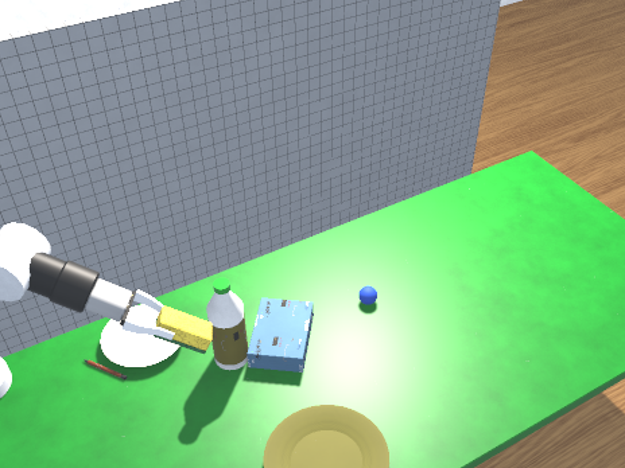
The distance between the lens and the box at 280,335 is 1.44 meters.
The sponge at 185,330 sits 1.14 meters from the camera.
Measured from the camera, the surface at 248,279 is 1.62 meters away.
